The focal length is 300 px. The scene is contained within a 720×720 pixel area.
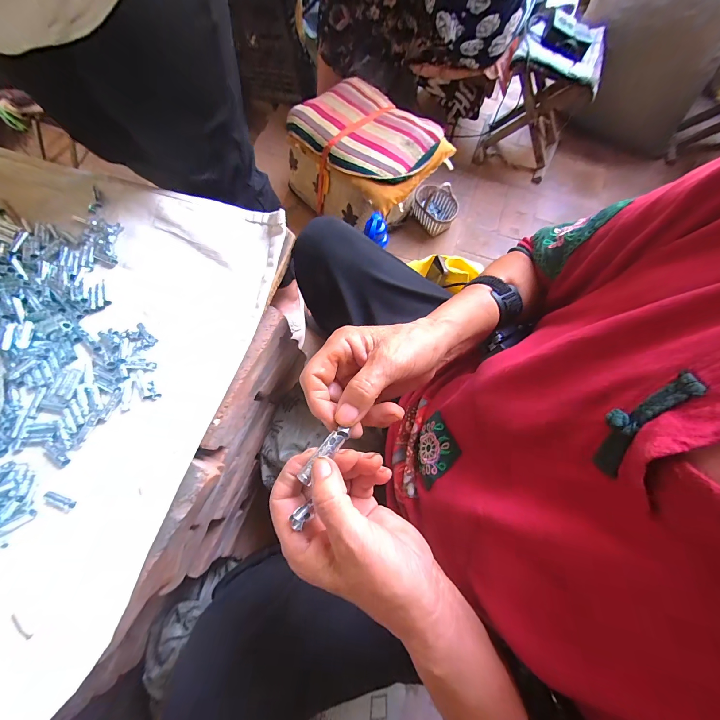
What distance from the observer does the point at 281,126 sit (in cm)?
147.6

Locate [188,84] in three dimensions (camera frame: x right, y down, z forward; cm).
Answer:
(-24.0, -38.4, 42.6)

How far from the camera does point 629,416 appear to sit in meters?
0.169

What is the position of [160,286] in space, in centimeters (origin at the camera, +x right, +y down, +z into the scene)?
(-30.6, -11.3, 46.8)

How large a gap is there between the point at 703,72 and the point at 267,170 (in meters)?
1.558

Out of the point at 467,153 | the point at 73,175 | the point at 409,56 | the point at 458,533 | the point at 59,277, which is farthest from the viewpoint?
the point at 467,153

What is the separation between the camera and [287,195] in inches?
50.44

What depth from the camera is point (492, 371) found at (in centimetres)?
27.0

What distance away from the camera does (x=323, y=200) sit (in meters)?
1.034

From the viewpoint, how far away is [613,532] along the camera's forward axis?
16.7 centimetres

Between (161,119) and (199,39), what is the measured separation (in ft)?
0.383

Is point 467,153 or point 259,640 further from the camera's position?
point 467,153

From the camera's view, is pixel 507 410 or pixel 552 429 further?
pixel 507 410

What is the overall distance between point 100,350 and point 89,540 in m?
0.240

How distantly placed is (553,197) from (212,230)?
1273 mm

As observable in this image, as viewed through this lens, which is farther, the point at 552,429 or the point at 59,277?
the point at 59,277

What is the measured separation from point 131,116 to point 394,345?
0.550 m

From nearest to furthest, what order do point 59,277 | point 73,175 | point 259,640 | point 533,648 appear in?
point 533,648 < point 259,640 < point 59,277 < point 73,175

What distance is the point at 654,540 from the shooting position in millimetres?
152

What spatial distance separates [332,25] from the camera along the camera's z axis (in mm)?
1051

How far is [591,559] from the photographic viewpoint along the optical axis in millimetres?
175

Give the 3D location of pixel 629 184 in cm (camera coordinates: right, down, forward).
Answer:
(113.7, -73.8, 128.4)

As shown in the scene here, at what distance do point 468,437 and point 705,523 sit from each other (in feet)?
0.501
